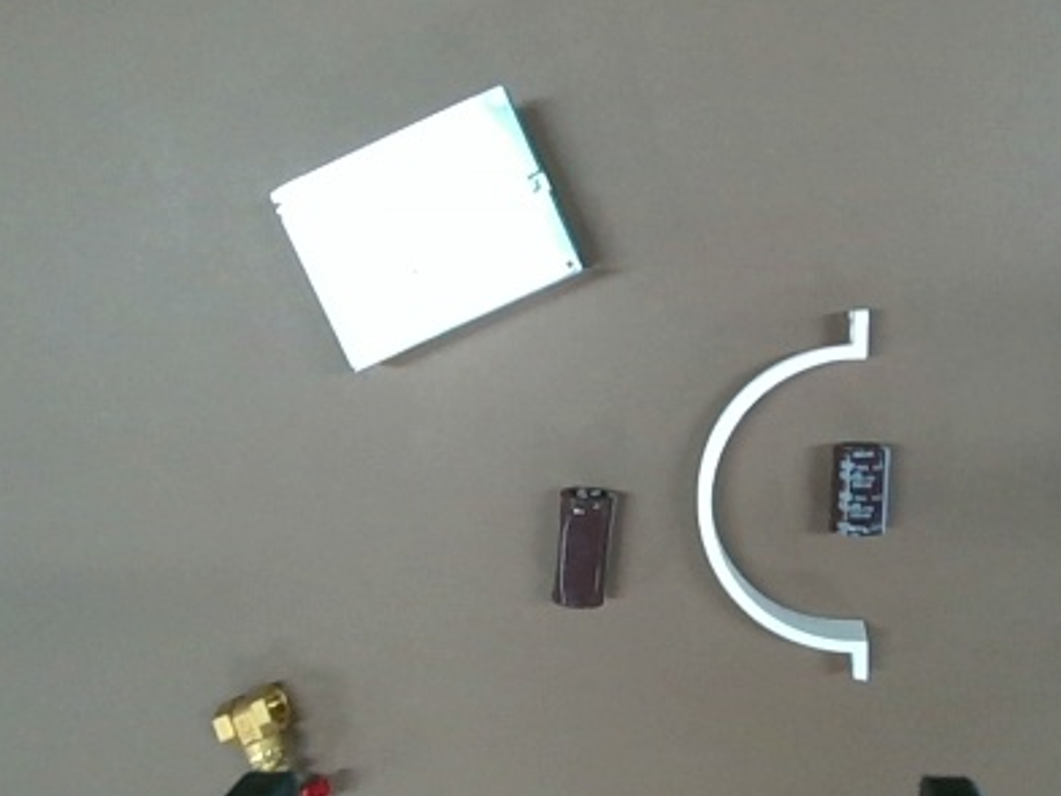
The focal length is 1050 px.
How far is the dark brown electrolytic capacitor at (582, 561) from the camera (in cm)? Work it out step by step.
Physical size ~ 6.5 cm
Endpoints: (578, 608), (589, 489)
Apparent size = sqrt((589 - 578)**2 + (608 - 489)**2) = 120 px
Depth = focal length * physical size / apparent size = 1050 * 6.5 / 120 = 56.9 cm
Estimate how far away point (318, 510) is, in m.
0.589
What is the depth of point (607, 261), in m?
0.562
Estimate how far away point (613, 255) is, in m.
0.561
